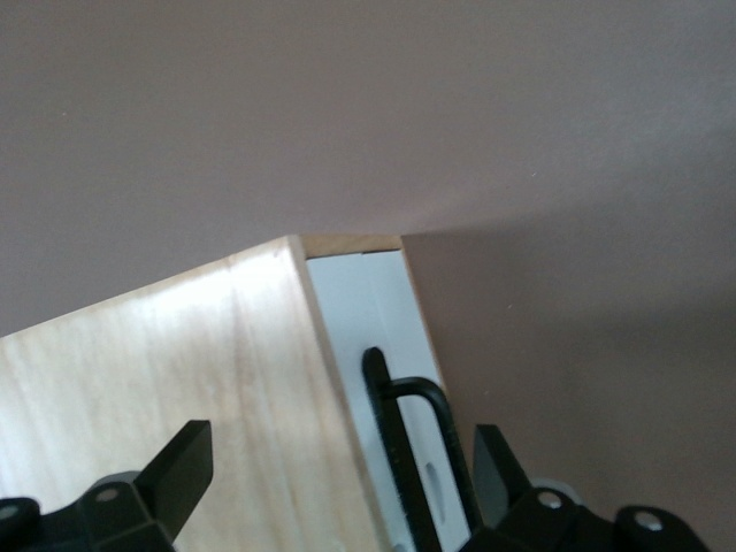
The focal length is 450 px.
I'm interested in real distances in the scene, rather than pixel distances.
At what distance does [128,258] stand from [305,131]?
24.7 cm

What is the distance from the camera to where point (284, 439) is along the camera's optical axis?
0.648 feet

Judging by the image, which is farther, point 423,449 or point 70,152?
point 70,152

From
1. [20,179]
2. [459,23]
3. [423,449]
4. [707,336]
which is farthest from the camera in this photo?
[20,179]

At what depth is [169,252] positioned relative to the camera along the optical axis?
0.469 metres

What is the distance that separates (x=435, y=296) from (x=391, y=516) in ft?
0.670

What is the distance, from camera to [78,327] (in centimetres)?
23.1

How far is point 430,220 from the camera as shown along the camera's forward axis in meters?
0.381

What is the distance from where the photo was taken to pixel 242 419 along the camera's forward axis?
0.203 meters

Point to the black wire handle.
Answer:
(415, 459)

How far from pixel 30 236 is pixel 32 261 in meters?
0.030

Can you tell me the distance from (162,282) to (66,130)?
413mm

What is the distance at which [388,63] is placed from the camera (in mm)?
380

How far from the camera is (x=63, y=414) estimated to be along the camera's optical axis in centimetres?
23.9

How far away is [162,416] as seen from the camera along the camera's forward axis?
0.715 ft

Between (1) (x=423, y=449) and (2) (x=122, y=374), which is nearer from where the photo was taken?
(2) (x=122, y=374)

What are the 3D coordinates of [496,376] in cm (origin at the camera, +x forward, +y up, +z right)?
(37.6, -8.1, 10.5)

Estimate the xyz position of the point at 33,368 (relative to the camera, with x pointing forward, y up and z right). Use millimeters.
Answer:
(243, -48, -186)
